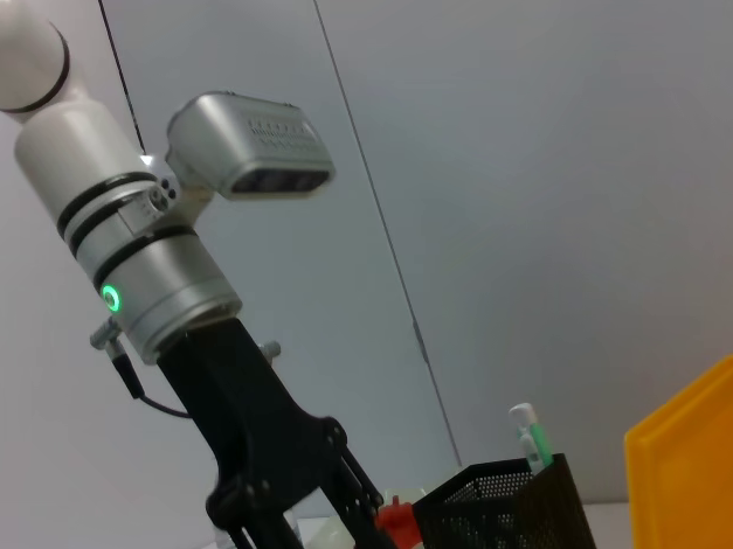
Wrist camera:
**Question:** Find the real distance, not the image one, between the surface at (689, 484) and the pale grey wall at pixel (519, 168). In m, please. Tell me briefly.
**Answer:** Around 0.352 m.

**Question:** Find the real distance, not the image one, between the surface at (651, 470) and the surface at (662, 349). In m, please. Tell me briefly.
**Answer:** Around 0.253 m.

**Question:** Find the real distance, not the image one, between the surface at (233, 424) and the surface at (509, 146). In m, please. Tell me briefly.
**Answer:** Around 0.432 m.

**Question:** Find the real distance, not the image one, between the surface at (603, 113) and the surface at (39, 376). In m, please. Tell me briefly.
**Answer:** Around 0.733 m.

